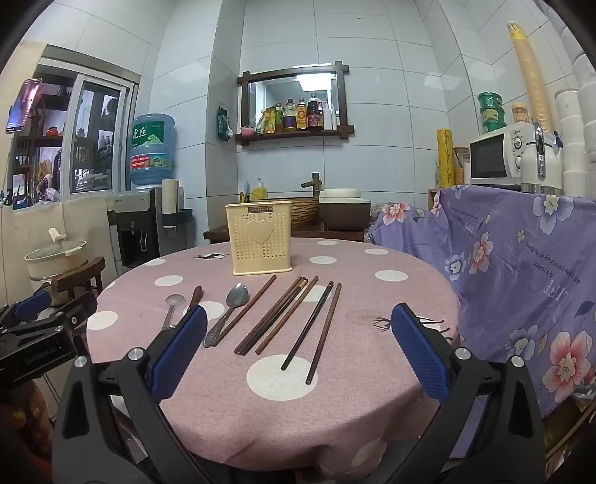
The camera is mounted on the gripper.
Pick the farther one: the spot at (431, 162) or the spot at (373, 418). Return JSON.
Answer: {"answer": "spot at (431, 162)"}
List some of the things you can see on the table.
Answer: Chopsticks, spoons, a whisk and a plastic basket
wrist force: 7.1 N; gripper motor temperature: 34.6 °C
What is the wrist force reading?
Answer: 7.1 N
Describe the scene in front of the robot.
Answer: A round table with a pink, white-spotted cloth stands in a white-tiled room that looks like a kitchen. Utensils and a light yellow basket are on the table, with a window and a water bottle to the left. On the right, a white microwave sits above a purple floral cloth.
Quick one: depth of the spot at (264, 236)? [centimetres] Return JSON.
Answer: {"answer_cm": 47.9}
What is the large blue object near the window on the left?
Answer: A large water bottle
